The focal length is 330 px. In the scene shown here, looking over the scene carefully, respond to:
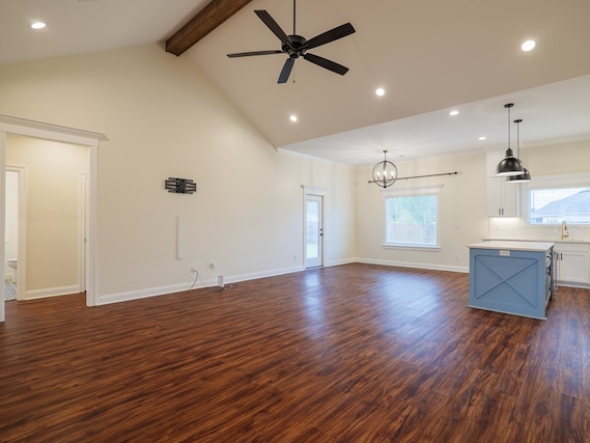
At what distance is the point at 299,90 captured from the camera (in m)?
5.99

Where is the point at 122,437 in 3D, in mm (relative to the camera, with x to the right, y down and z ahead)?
(-1107, 1391, 2165)

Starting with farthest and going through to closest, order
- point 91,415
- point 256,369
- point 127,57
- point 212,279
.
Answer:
point 212,279, point 127,57, point 256,369, point 91,415

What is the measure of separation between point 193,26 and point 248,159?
2.72m

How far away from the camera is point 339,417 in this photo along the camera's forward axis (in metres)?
2.31

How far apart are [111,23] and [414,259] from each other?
8122 millimetres

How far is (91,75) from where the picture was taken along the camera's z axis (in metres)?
5.09

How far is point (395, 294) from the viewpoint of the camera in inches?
225

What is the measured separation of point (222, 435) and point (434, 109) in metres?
5.20

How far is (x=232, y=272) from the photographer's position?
693 centimetres

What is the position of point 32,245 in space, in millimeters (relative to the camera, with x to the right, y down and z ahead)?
(-4429, 402, 5723)

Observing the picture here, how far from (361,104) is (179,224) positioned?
3.88 m

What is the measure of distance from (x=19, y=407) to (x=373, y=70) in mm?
5547

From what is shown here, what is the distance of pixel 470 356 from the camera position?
3.20 m

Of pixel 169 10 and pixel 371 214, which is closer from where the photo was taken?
pixel 169 10

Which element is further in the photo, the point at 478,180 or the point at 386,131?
the point at 478,180

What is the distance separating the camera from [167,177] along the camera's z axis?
5937mm

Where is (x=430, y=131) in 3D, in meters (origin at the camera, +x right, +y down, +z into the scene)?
(2.67, -1.77, 6.38)

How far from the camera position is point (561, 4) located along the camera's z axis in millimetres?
3477

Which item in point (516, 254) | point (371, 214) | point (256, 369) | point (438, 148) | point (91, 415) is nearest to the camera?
point (91, 415)

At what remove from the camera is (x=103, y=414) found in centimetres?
240

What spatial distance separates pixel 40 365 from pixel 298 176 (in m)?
6.31
